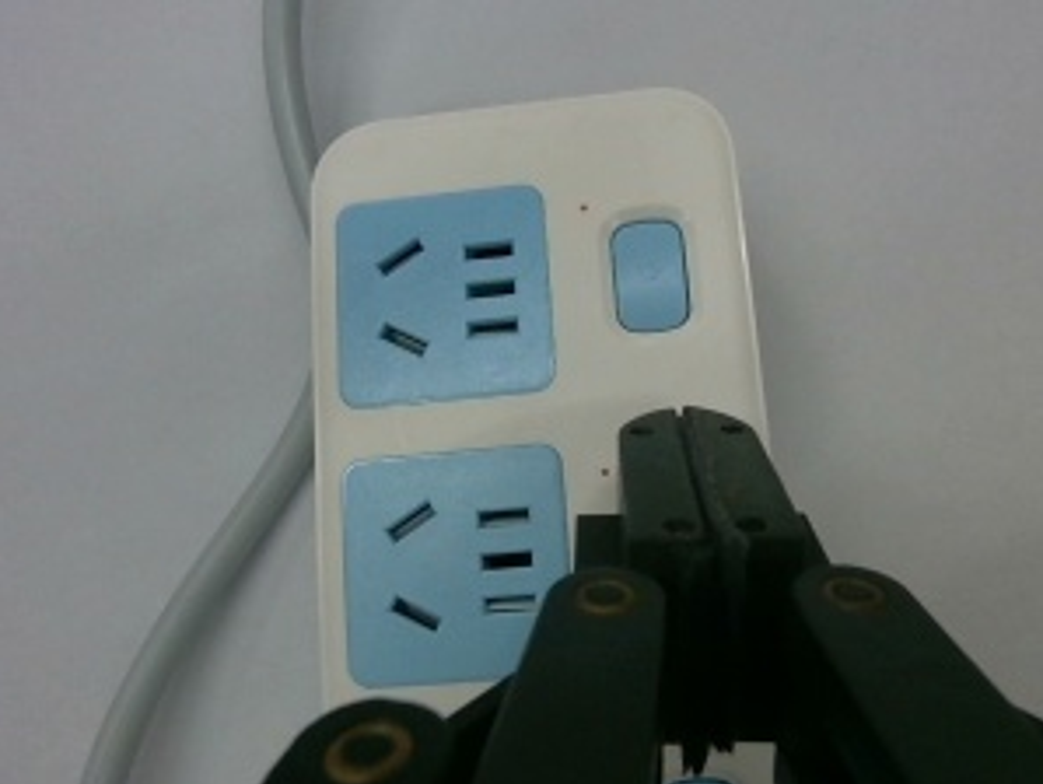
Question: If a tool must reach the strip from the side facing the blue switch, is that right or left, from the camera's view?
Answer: right

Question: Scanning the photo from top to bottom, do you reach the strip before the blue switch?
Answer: no

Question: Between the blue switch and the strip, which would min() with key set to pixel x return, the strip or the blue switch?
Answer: the strip

